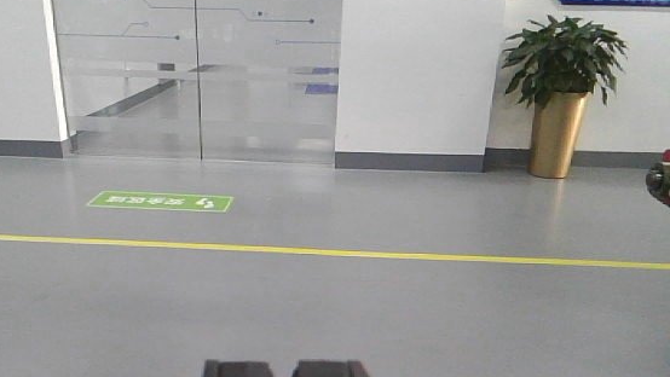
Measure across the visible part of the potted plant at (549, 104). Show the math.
Physical span ~ 90.7 cm
Opposite edges: (530, 172), (573, 19)
Span in pixels = sqrt((573 - 530)**2 + (172 - 19)**2) = 159 px
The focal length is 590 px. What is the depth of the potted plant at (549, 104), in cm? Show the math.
Distance = focal length * physical span / span in pixels = 590 * 90.7 / 159 = 336.6 cm
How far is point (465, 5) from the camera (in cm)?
350.6
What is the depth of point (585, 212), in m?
3.035
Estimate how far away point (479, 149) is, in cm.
378.6
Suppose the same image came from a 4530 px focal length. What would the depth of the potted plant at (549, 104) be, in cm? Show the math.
Distance = focal length * physical span / span in pixels = 4530 * 90.7 / 159 = 2584.1 cm
